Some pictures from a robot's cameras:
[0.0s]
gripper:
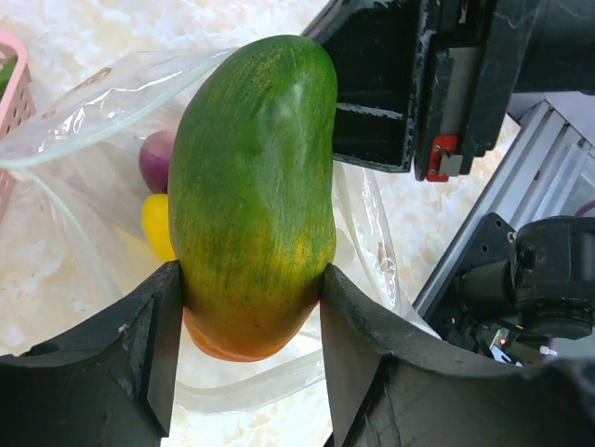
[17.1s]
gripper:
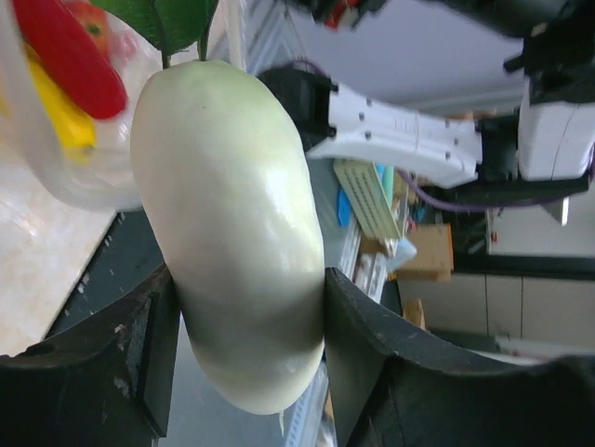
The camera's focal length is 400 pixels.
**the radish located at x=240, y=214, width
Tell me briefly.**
In reality, the radish located at x=240, y=214 is 5.0 centimetres wide.

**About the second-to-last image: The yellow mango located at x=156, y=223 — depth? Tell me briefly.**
The z-distance from the camera to the yellow mango located at x=156, y=223 is 28.2 centimetres.

